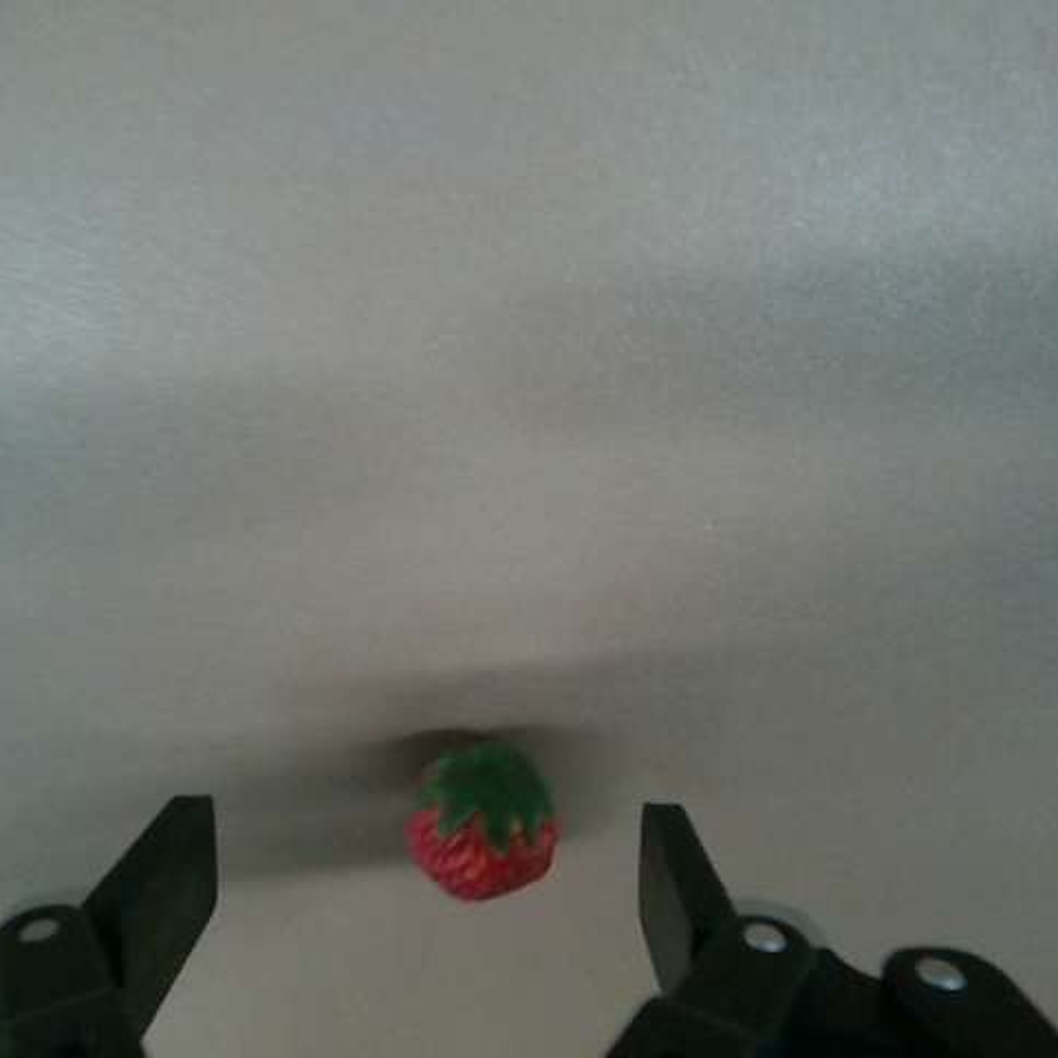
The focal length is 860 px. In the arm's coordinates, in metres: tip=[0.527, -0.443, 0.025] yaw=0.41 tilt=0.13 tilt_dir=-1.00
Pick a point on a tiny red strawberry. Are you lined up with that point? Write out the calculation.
Tiny red strawberry: at (483, 821)
Where the gripper would land: (429, 834)
Gap right in the picture ≈ 0.011 m
Gap up in the picture ≈ 0.003 m
Picture right, in the arm's axes = (cos(yaw), sin(yaw)) = (cos(0.41), sin(0.41)) = (0.917, 0.399)
Picture up, in the arm's axes = (-sin(yaw), cos(yaw)) = (-0.399, 0.917)
Move = gap right * picture right + gap up * picture up = 0.011 * (0.917, 0.399) + 0.003 * (-0.399, 0.917) = (0.009, 0.007) m
New position = tip + move = (0.527, -0.443) + (0.009, 0.007) = (0.536, -0.436) m
Distance to move = sqrt(0.009^2 + 0.007^2) = 0.011 m
Lined up (within 0.02 m)? 0.011 < 0.02, so yes
